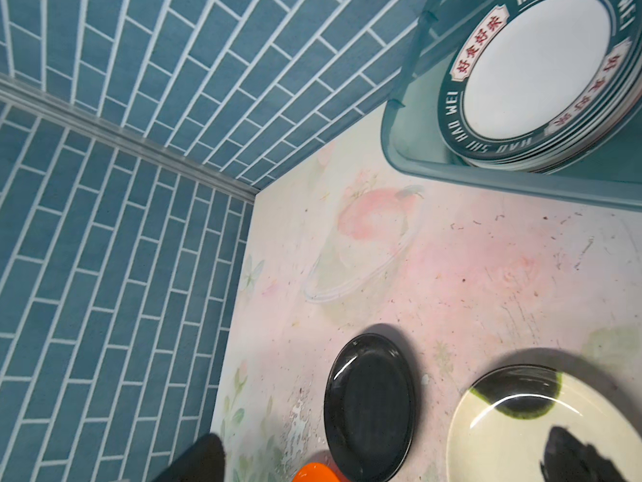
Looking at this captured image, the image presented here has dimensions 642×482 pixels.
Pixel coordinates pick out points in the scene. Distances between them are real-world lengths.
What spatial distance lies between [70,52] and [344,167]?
1.544 ft

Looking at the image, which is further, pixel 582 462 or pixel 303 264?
pixel 303 264

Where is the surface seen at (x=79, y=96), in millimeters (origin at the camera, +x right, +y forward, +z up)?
(-448, 726, 254)

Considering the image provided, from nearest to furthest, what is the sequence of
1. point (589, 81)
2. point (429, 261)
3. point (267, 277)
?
point (589, 81) → point (429, 261) → point (267, 277)

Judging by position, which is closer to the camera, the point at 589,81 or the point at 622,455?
the point at 622,455

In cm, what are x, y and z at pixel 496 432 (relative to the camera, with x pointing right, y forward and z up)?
(14.8, 25.0, -15.2)

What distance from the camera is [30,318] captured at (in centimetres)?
67.4

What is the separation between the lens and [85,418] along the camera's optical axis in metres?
0.680

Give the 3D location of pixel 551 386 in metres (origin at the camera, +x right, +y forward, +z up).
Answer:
(0.174, 0.217, -0.103)

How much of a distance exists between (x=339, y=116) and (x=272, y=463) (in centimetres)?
56.9

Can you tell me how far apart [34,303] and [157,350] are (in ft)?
0.715

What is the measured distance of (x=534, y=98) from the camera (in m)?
0.278

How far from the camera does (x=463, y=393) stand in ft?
0.942

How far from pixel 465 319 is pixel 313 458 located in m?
0.287

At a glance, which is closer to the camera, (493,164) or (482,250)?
(493,164)

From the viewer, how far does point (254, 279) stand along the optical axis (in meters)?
0.765

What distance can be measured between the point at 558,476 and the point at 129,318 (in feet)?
2.696

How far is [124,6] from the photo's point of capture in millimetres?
524

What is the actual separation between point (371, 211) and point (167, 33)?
0.395 metres

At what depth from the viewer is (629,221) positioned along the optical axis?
21.7cm

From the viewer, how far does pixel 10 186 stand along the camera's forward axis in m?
0.704

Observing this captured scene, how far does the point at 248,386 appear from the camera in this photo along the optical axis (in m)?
0.645

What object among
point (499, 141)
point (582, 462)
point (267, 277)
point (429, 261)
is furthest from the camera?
point (267, 277)
